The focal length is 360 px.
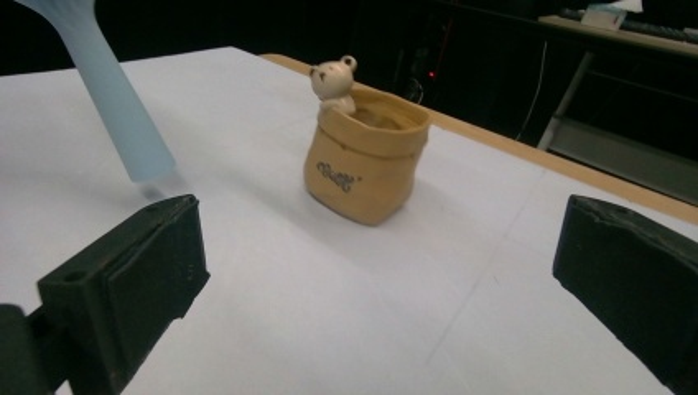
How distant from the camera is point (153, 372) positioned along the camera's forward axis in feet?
0.521

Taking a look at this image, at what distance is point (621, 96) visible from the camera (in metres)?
1.361

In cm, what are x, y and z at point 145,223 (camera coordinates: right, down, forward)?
(-4.1, 0.5, 7.2)

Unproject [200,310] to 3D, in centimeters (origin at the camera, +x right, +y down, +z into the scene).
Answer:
(-7.8, 6.0, 18.8)

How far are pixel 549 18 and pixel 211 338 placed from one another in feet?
4.221

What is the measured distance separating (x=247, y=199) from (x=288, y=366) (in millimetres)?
135

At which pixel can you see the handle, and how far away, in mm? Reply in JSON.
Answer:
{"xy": [114, 99], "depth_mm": 217}

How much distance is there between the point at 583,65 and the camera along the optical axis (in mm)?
1340

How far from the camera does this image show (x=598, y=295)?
0.258 feet

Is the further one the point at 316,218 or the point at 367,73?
the point at 367,73

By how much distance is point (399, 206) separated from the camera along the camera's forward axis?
0.271 metres

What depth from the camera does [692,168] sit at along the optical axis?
1.296 m

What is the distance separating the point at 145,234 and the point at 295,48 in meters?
1.587

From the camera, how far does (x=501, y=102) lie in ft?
5.260

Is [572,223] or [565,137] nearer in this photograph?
[572,223]

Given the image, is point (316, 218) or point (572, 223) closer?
point (572, 223)

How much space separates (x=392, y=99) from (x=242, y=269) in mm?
162

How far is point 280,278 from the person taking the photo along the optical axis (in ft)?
0.695
